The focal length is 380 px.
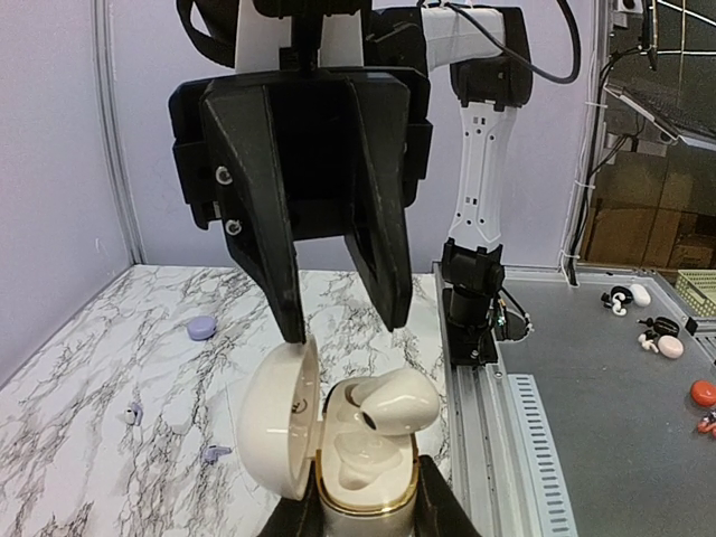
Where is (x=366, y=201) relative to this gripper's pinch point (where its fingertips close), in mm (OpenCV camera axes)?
(-1, -73, 7)

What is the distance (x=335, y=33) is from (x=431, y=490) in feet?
0.493

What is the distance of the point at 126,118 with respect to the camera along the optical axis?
69.2cm

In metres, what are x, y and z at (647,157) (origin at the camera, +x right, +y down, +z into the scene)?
(1.936, -0.815, 2.006)

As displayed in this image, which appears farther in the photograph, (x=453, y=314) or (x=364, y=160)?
(x=453, y=314)

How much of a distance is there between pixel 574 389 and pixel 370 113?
49.2cm

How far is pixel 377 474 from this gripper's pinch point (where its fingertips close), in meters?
0.023

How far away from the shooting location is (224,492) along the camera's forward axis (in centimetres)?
33.0

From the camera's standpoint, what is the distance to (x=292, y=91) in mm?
114

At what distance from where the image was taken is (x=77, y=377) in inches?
18.09

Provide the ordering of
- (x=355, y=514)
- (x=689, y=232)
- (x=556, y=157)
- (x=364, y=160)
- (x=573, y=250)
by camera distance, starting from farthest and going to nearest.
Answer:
(x=689, y=232) → (x=573, y=250) → (x=556, y=157) → (x=364, y=160) → (x=355, y=514)

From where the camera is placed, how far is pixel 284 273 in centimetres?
8.2

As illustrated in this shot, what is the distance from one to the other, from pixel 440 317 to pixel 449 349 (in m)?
0.087

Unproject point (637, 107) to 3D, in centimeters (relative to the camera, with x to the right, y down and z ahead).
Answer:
(47.1, -29.0, 49.2)

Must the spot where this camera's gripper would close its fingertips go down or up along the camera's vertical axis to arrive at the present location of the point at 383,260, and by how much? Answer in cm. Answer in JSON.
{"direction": "up", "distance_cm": 5.7}

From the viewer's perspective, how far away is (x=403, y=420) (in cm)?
8.0

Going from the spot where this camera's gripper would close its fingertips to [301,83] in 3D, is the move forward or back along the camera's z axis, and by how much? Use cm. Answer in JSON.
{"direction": "forward", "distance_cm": 2.0}

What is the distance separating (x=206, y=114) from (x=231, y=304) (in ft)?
1.920

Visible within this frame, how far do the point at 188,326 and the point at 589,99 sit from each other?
0.830 m

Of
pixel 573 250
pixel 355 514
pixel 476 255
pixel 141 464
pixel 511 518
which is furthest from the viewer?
pixel 573 250

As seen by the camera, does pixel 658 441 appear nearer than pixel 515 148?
Yes

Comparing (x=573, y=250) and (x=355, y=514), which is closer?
(x=355, y=514)

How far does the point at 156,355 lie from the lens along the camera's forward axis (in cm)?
52.1

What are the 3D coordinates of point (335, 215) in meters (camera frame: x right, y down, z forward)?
(-0.012, -0.025, 0.154)

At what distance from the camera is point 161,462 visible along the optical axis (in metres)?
0.354

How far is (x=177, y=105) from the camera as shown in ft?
0.388

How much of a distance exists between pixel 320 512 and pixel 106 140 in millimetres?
927
